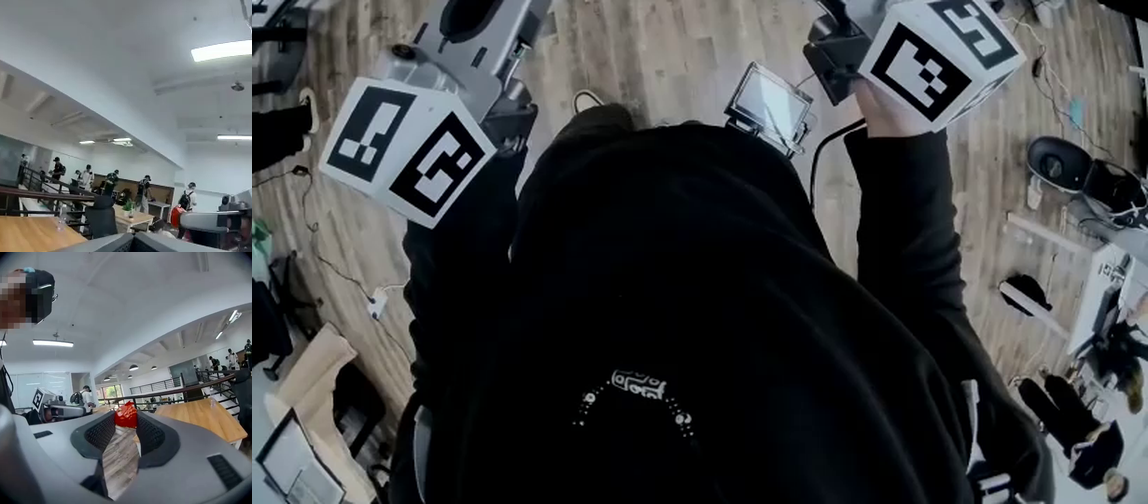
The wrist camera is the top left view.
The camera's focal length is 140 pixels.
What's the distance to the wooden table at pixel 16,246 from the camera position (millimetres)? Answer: Somewhere near 444 mm.
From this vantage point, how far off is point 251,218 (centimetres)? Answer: Close to 15.5 cm.
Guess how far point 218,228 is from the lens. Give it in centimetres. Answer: Roughly 16.2 cm from the viewpoint.
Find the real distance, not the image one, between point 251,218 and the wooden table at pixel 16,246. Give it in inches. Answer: Best guess: 37.2 in.
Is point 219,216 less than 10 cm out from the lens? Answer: No
